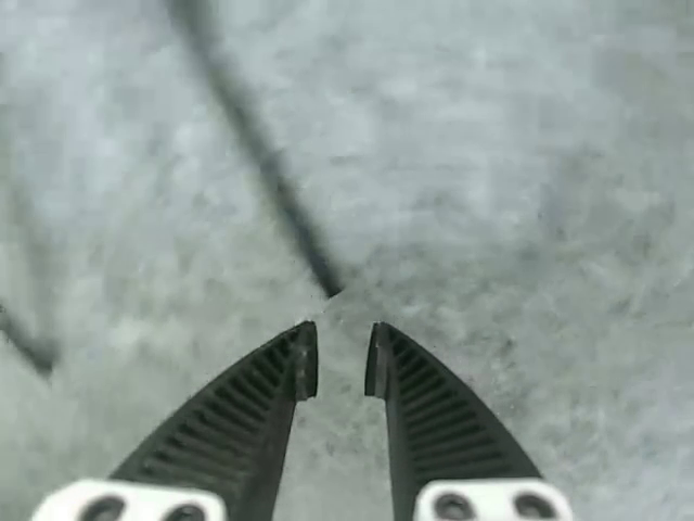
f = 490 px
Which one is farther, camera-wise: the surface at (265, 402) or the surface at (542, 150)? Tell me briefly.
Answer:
The surface at (542, 150).
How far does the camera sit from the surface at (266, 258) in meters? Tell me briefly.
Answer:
0.124 metres or so.
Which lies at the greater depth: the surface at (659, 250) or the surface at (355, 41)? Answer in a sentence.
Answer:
It's the surface at (659, 250).
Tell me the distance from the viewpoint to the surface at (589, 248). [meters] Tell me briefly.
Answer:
Depth: 0.130 metres.
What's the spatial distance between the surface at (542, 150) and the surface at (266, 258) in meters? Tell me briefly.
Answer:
0.073 metres
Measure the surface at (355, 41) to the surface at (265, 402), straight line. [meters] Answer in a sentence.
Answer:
I'd say 0.079 metres.
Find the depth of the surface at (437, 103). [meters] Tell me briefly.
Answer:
Around 0.113 metres.
